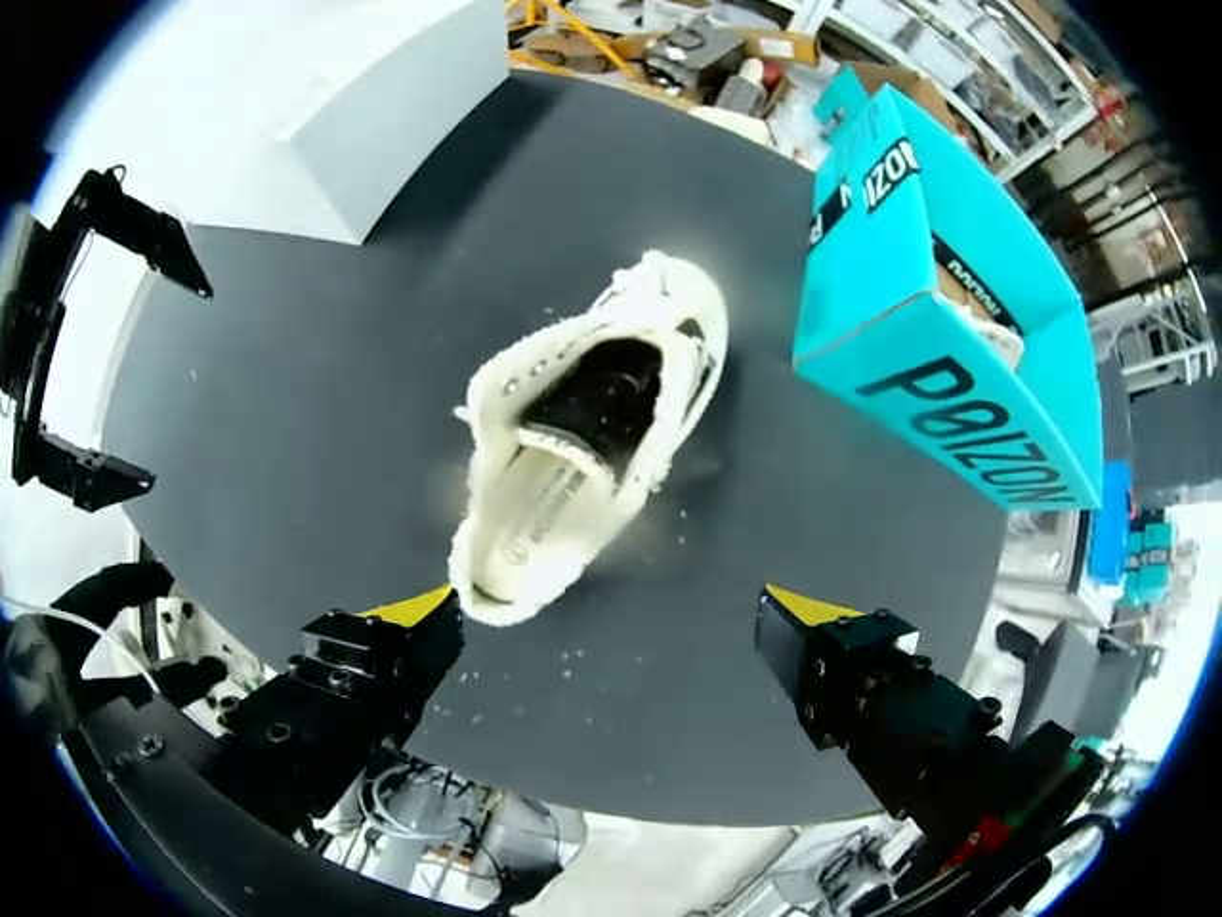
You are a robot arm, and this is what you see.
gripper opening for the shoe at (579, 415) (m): 0.093
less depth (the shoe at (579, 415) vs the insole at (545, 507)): shoe
